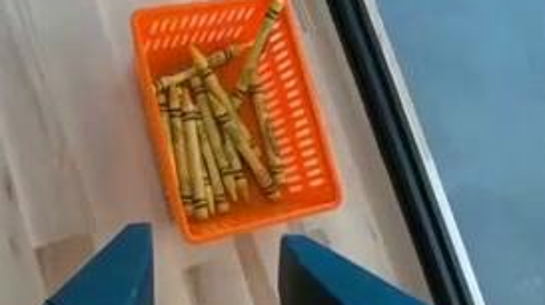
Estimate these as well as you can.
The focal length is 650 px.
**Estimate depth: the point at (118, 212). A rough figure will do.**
about 43 cm

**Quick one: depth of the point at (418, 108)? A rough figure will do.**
about 167 cm

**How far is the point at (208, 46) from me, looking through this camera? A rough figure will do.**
about 46 cm

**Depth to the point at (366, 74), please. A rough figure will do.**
about 52 cm

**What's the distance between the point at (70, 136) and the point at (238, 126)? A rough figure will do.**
about 12 cm

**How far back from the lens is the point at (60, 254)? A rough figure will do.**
about 41 cm

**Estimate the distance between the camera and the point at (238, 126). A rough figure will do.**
about 46 cm

